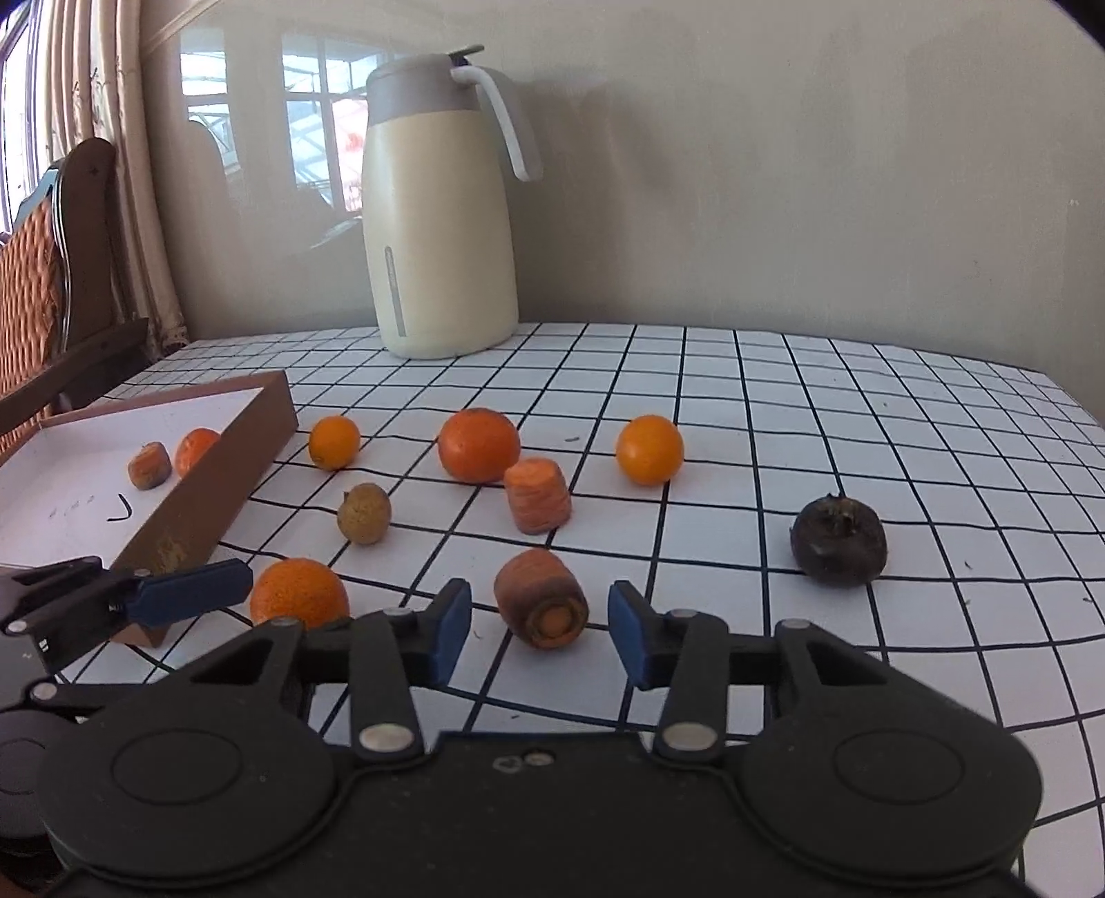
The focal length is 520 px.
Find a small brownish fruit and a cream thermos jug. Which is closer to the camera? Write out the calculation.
Small brownish fruit: at (366, 510), depth ~ 22.5 cm
Cream thermos jug: at (439, 247), depth ~ 39.0 cm
Compare the depths: 22.5 < 39.0
Closer to the camera: small brownish fruit
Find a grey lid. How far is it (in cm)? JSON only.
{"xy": [408, 86], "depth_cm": 32.4}
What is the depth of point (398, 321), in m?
0.425
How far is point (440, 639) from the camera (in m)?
0.094
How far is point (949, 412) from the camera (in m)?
0.294
